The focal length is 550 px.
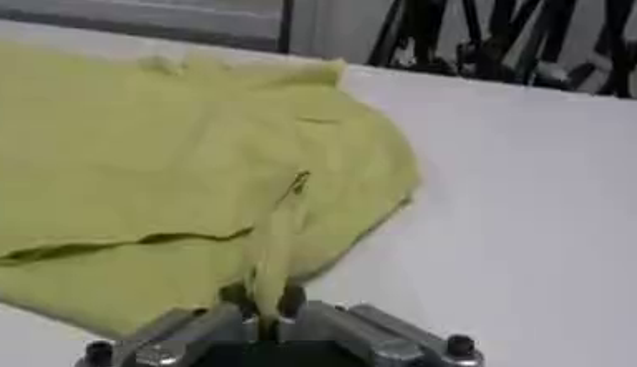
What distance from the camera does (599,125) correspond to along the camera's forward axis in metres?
0.491

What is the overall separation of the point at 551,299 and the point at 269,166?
0.168 meters

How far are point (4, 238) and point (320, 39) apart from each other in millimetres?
1287

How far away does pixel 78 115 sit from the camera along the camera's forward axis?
1.260 feet

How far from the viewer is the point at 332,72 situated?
1.627ft

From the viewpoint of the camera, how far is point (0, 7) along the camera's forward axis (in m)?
1.034

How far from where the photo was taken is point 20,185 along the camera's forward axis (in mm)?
292

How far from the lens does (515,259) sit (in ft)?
0.986

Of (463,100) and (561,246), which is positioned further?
(463,100)

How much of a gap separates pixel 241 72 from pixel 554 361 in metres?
0.341

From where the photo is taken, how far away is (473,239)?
0.313m

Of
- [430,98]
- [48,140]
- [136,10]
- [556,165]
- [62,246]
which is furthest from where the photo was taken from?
[136,10]

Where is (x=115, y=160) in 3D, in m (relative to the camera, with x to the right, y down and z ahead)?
(-0.131, -0.015, 0.340)

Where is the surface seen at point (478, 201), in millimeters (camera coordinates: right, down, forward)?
(96, 11, 349)

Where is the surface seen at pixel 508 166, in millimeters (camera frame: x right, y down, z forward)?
(129, -11, 397)

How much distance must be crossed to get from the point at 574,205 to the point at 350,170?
0.140m

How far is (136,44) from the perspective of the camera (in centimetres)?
55.4

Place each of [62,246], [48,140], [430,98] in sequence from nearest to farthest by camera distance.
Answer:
[62,246] → [48,140] → [430,98]

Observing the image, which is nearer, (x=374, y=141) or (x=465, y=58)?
(x=374, y=141)

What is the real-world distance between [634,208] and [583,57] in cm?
97.9

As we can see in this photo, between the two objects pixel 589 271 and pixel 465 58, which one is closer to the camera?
pixel 589 271

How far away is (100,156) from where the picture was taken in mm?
341

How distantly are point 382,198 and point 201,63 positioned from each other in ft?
0.803
